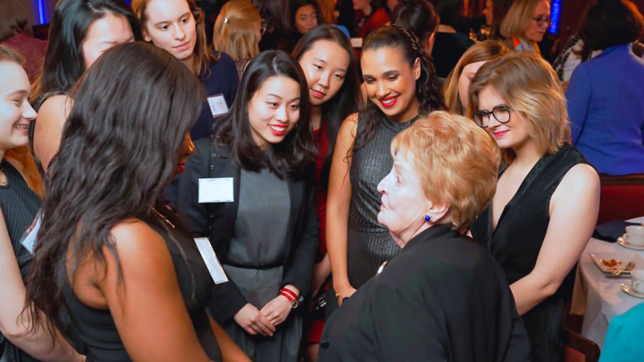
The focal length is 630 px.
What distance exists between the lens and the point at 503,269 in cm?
205

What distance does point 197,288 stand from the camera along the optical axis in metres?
1.39

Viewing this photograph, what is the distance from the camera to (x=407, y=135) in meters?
1.47

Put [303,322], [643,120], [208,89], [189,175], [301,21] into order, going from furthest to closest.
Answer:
[301,21] > [643,120] > [208,89] > [303,322] > [189,175]

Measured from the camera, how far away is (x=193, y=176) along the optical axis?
2.27m

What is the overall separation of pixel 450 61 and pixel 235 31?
1.56 meters

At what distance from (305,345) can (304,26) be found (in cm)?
313

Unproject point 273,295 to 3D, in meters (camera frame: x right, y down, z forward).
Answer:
(-0.18, 0.44, 2.40)

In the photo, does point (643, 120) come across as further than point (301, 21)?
No

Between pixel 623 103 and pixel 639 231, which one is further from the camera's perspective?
pixel 623 103

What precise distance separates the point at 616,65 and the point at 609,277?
1.60 m

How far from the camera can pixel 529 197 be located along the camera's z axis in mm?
1975

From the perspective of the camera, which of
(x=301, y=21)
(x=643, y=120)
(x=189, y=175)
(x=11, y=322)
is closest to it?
(x=11, y=322)

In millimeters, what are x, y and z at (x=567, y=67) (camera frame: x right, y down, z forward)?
(1845, -853, 4750)

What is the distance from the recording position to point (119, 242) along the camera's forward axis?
1239mm

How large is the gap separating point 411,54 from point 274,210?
77 centimetres

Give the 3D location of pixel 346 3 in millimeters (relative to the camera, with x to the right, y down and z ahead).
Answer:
(259, -1879, 6691)

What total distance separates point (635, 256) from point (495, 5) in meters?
2.76

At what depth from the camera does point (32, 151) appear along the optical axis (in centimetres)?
212

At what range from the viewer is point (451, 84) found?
2.81m

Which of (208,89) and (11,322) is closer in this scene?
(11,322)

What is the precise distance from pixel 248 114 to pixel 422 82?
0.68 m

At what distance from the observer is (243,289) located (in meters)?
2.34
